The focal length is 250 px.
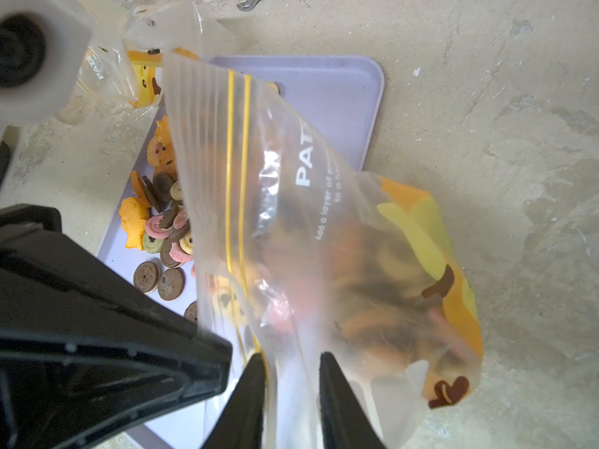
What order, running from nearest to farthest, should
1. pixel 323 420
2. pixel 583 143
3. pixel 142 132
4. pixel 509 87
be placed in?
pixel 323 420
pixel 583 143
pixel 509 87
pixel 142 132

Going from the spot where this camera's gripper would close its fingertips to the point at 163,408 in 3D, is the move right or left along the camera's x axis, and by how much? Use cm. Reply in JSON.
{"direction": "left", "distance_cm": 4.5}

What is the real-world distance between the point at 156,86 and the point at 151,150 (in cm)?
7.4

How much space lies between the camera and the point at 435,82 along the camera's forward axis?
233 millimetres

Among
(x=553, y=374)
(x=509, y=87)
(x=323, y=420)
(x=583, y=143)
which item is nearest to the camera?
(x=323, y=420)

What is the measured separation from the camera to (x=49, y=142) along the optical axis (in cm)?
39.8

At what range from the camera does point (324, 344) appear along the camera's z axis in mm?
126

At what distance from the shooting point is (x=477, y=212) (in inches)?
7.85

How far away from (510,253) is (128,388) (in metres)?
0.238

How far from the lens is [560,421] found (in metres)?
0.160

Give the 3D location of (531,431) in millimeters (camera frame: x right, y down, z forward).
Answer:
(144, 120, 163)

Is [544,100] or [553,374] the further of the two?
[544,100]

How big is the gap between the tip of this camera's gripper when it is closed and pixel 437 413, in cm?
14.6

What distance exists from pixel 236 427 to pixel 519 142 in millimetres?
257

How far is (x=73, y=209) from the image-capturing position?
341 millimetres

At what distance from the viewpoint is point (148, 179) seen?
12.09 inches

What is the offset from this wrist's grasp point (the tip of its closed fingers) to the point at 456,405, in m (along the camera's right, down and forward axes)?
(0.109, 0.064, 0.080)

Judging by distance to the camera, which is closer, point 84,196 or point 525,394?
point 525,394

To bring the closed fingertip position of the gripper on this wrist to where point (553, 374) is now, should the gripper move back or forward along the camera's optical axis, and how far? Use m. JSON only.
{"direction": "forward", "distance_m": 0.071}

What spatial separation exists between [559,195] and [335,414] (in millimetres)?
224

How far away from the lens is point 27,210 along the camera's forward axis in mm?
104

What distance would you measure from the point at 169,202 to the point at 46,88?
8.39 inches

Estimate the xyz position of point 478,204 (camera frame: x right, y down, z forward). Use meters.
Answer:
(0.138, -0.015, 0.201)

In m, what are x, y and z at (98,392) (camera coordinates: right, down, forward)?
(-0.074, 0.058, 0.090)

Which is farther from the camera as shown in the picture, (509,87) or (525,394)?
(509,87)

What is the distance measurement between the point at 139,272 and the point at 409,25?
36.8 cm

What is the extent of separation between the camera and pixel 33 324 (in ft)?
0.204
